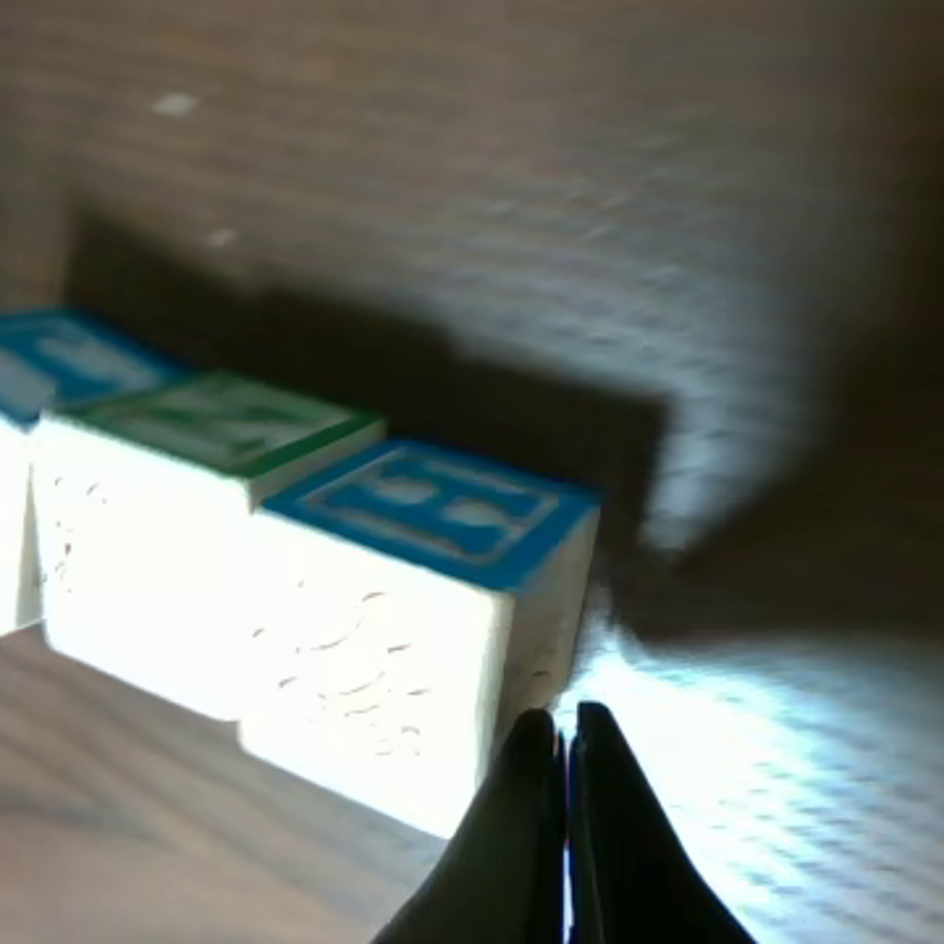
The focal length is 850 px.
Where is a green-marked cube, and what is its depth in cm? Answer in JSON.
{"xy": [166, 460], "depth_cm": 9.1}
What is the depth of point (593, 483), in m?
0.103
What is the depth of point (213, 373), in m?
0.116
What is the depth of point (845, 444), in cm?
9.1
